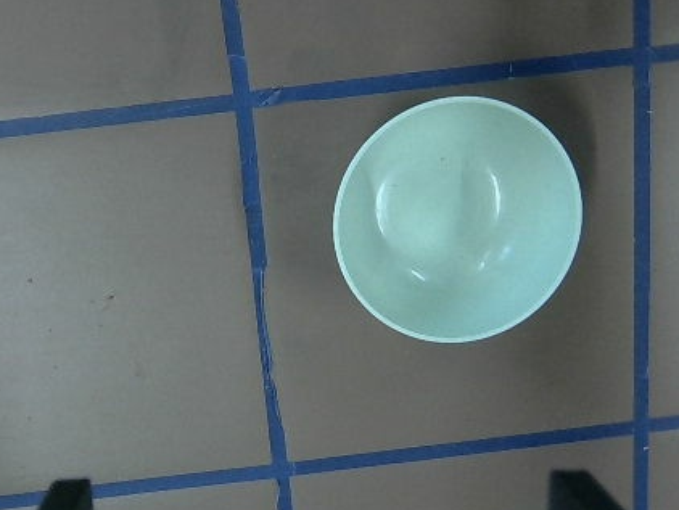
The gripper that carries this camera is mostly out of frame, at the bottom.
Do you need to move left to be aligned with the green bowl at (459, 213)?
No.

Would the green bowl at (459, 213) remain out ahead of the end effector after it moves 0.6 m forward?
No.

